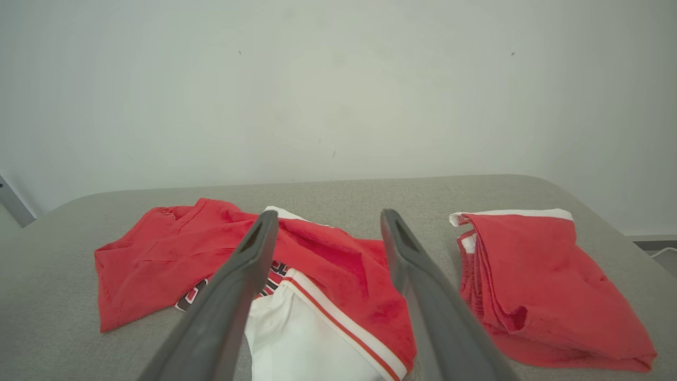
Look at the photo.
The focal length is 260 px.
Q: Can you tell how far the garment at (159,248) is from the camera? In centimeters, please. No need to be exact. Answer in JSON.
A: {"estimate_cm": 31}
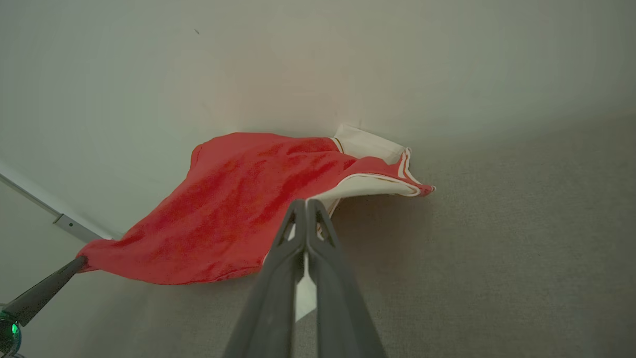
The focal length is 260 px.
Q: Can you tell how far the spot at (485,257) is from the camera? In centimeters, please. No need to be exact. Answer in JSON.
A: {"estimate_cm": 21}
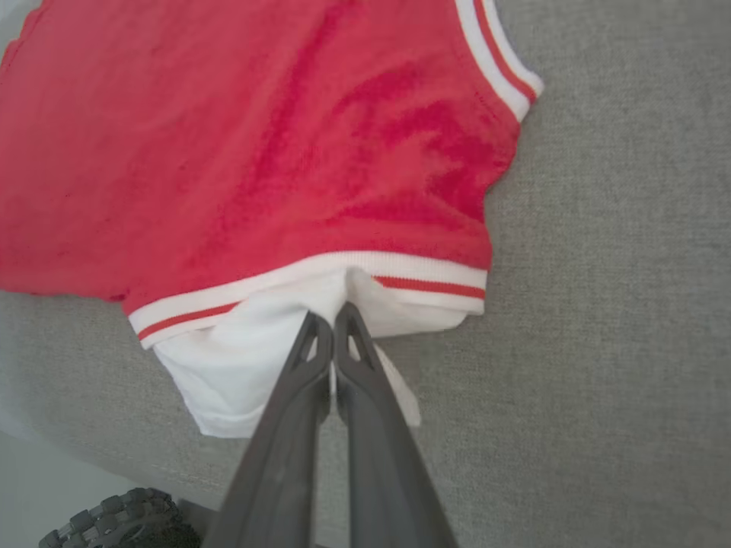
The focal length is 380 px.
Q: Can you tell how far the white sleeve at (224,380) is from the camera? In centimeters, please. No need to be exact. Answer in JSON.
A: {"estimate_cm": 13}
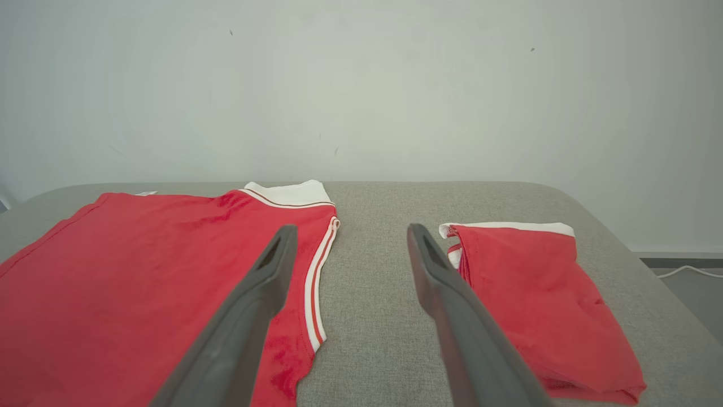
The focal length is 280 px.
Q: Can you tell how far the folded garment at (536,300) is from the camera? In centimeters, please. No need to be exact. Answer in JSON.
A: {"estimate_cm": 23}
